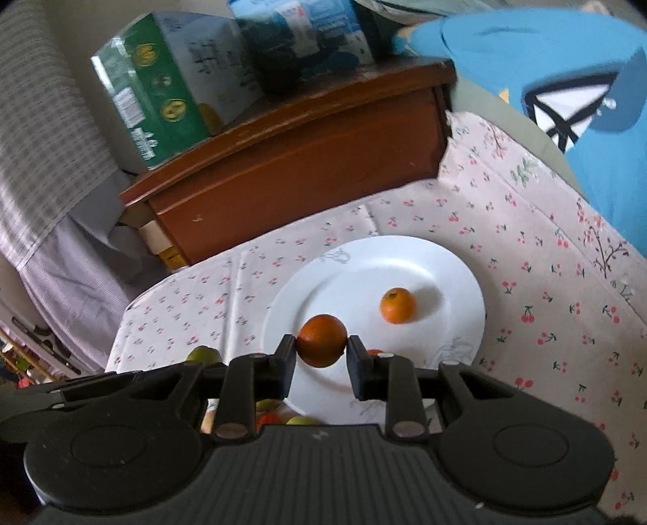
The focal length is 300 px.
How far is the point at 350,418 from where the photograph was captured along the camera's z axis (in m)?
0.200

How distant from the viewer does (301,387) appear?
0.773 feet

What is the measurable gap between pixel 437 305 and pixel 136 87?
1.394ft

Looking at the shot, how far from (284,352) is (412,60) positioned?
0.417 m

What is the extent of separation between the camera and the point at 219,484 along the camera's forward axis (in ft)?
0.131

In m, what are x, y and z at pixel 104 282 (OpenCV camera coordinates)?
(-0.463, 0.023, 0.528)

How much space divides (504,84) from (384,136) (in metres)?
0.182

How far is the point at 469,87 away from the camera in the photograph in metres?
0.271

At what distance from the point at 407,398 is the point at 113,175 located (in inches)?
30.71

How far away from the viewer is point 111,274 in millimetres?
530

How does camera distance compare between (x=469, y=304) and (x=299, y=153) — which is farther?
(x=299, y=153)

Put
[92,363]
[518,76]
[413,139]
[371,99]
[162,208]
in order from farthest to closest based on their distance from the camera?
[92,363] > [162,208] > [413,139] > [371,99] > [518,76]

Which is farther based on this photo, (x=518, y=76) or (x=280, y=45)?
(x=280, y=45)

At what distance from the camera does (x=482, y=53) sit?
0.207 metres

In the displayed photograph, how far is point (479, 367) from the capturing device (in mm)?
200

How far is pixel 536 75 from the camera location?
151 millimetres

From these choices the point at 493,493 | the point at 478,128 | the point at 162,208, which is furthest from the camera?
the point at 162,208

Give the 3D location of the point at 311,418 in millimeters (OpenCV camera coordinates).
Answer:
(-6, 111, 208)

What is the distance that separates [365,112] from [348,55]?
0.713 feet

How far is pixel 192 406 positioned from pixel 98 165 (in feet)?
2.336

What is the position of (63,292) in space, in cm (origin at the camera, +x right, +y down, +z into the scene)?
(-57.8, 4.7, 49.6)

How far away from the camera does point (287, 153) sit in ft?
1.198
